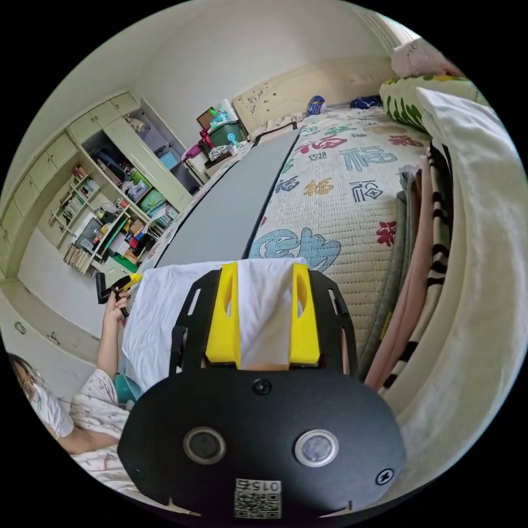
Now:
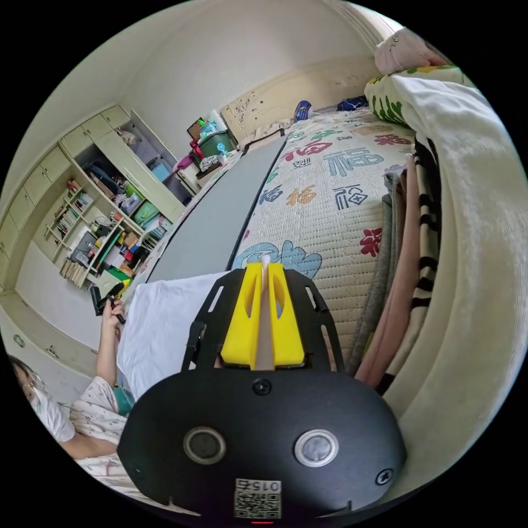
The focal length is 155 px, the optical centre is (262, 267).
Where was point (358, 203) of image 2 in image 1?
[374, 197]
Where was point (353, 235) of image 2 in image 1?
[370, 225]
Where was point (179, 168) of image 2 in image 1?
[188, 156]
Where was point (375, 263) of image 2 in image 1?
[390, 252]
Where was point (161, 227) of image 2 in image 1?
[168, 215]
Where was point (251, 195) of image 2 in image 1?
[266, 184]
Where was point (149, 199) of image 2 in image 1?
[156, 187]
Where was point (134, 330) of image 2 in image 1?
[142, 314]
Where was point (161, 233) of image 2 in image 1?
[168, 221]
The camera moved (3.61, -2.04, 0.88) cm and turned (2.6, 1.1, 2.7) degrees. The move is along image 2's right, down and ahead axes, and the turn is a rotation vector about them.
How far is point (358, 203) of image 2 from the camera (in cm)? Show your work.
Match in image 1: (374, 197)
Lens distortion: too large to triangulate
Estimated depth ≈ 30.0 cm
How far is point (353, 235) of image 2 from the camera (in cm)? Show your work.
Match in image 1: (370, 225)
Lens distortion: too large to triangulate
Estimated depth ≈ 26.9 cm
